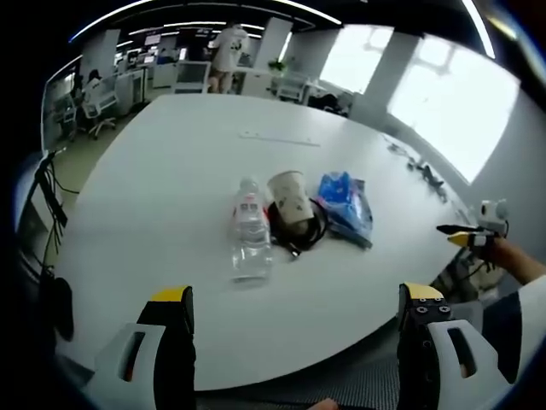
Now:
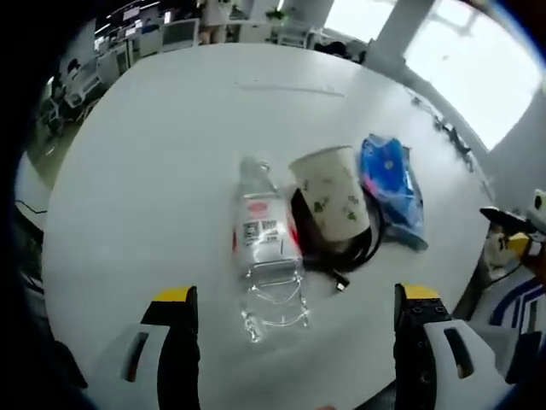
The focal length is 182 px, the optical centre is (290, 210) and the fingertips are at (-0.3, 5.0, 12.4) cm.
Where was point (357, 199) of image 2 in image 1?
[302, 199]
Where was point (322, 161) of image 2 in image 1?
[283, 178]
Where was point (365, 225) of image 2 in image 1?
[309, 215]
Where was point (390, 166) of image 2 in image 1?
[340, 191]
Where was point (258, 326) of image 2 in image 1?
[240, 269]
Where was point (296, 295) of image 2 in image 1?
[265, 253]
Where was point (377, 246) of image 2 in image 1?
[322, 235]
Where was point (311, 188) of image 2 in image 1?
[277, 193]
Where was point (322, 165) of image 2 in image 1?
[283, 179]
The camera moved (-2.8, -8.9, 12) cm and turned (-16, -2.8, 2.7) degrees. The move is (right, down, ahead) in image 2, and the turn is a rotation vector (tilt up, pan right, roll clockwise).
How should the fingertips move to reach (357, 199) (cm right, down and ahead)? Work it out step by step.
In image 1: (302, 199)
Lens distortion: small
Without the rotation = (302, 199) rotated by (16, 2.8, -2.7) degrees = (310, 145)
Shift in y = 145 − 199 = -54 px
Pixels from centre = 145 − 210 = -65 px
Depth = (focal length × move down − pixels from centre × move ahead) ÷ shift = (182 × (-8.9) − (-65) × 12) ÷ (-54) = (-1619.8 − (-780)) ÷ (-54) = -839.8 ÷ (-54) = 15.6 cm
Right of the camera ≈ 6.0 cm
Down from the camera ≈ -1.0 cm
Offset = (right, down, depth) − fingertips = (6.0, -1.0, 15.6) − (-0.3, 5.0, 12.4) = (6.3, -6.0, 3.2) cm
If I closed now, would that point be between the fingertips? no
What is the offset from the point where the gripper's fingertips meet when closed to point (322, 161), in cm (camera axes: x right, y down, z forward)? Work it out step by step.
In image 1: (283, 178)
Lens distortion: small
Without the rotation = (283, 178) rotated by (16, 2.8, -2.7) degrees = (289, 122)
Shift in y = 122 − 161 = -39 px
Pixels from centre = 122 − 210 = -88 px
Depth = (focal length × move down − pixels from centre × move ahead) ÷ shift = (182 × (-8.9) − (-88) × 12) ÷ (-39) = (-1619.8 − (-1056)) ÷ (-39) = -563.8 ÷ (-39) = 14.5 cm
Right of the camera ≈ 2.7 cm
Down from the camera ≈ -4.0 cm
Offset = (right, down, depth) − fingertips = (2.7, -4.0, 14.5) − (-0.3, 5.0, 12.4) = (3.0, -9.0, 2.1) cm
If I closed now, would that point be between the fingertips? no
